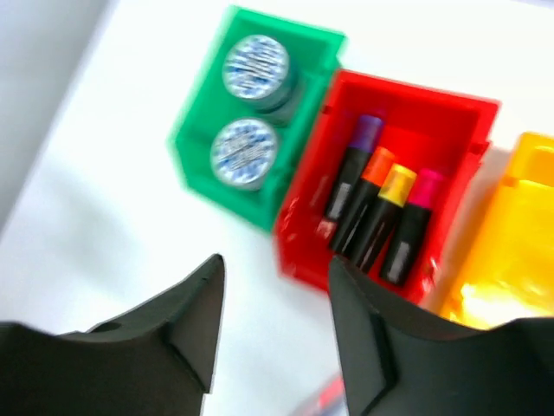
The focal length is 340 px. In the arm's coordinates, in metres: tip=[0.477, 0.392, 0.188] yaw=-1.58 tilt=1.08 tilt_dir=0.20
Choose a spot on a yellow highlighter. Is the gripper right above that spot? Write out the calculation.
Yellow highlighter: at (372, 233)
Where the gripper would land: (352, 268)
Offset right in the image ≈ 0.022 m
Offset up in the image ≈ 0.030 m
Image right, in the arm's axes = (cos(yaw), sin(yaw)) = (cos(-1.58), sin(-1.58)) = (-0.009, -1.000)
Image up, in the arm's axes = (-sin(yaw), cos(yaw)) = (1.000, -0.009)
Move = offset right · image right + offset up · image up = 0.022 · (-0.009, -1.000) + 0.030 · (1.000, -0.009) = (0.030, -0.022) m
Goal = tip + move = (0.477, 0.392) + (0.030, -0.022) = (0.507, 0.370) m
Length of the move = √(0.030² + (-0.022)²) = 0.037 m
Lined up (within 0.02 m)? 0.037 ≥ 0.02, so no
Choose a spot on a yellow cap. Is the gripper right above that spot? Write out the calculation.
Yellow cap: at (401, 178)
Where the gripper would land: (352, 268)
Offset right in the image ≈ 0.049 m
Offset up in the image ≈ 0.076 m
Image right, in the arm's axes = (cos(yaw), sin(yaw)) = (cos(-1.58), sin(-1.58)) = (-0.009, -1.000)
Image up, in the arm's axes = (-sin(yaw), cos(yaw)) = (1.000, -0.009)
Move = offset right · image right + offset up · image up = 0.049 · (-0.009, -1.000) + 0.076 · (1.000, -0.009) = (0.076, -0.050) m
Goal = tip + move = (0.477, 0.392) + (0.076, -0.050) = (0.553, 0.342) m
Length of the move = √(0.076² + (-0.050)²) = 0.091 m
Lined up (within 0.02 m)? 0.091 ≥ 0.02, so no
